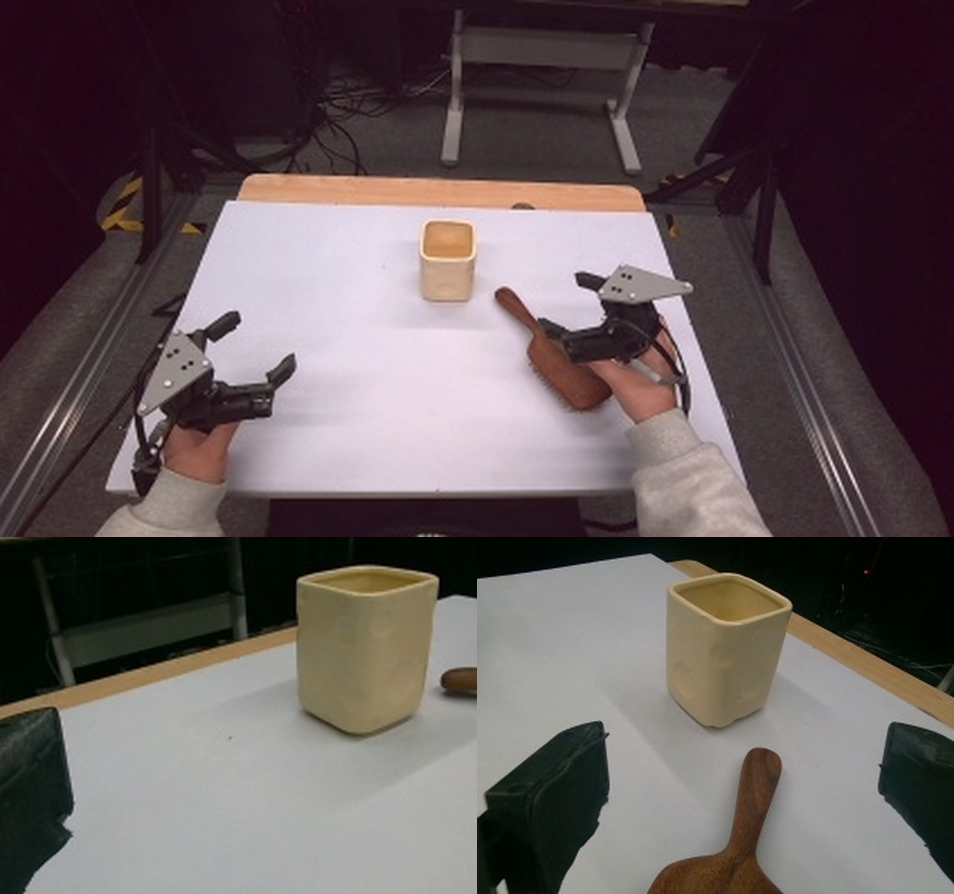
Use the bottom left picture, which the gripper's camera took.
How far is point (213, 586) from where the picture was taken?
Answer:
221.5cm.
I'd like the distance from the camera to point (284, 567).
Answer:
250.7cm.
is point (312, 893) more distant from the lens than point (49, 565)
Answer:
No.
Estimate the camera's range to point (320, 781).
Answer:
30.4cm.
From the camera, how far is point (476, 773)?
Answer:
30.0cm.
